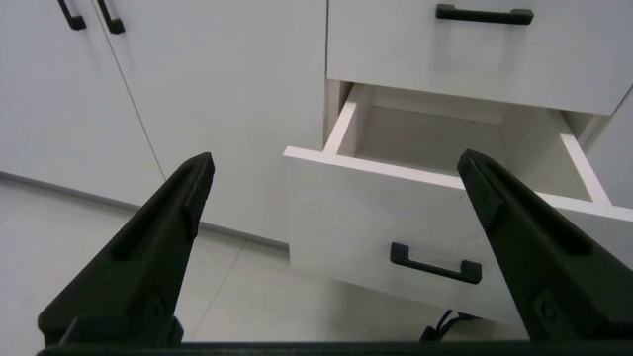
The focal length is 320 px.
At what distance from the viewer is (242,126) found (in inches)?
22.28

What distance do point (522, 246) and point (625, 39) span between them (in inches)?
16.53

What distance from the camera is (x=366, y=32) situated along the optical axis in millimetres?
420

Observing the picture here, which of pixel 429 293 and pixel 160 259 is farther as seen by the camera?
pixel 429 293

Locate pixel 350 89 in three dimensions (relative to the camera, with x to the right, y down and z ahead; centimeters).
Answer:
(6.0, -15.3, 52.5)

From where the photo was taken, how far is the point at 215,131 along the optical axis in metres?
0.59

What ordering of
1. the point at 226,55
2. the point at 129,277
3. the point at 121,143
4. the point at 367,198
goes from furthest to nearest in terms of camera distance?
the point at 121,143, the point at 226,55, the point at 367,198, the point at 129,277

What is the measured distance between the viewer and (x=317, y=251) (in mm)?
418

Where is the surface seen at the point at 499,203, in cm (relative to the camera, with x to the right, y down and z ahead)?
(5.9, 0.6, 10.1)

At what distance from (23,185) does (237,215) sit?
2.582ft

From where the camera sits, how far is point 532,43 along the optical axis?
376 millimetres

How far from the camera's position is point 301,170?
335mm

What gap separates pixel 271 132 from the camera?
21.91 inches

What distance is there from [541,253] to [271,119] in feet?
1.61

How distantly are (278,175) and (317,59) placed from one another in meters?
0.24

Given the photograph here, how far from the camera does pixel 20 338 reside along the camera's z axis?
70.7 centimetres

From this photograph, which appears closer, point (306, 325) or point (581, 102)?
point (581, 102)

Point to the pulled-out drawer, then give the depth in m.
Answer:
(434,212), 0.322 m
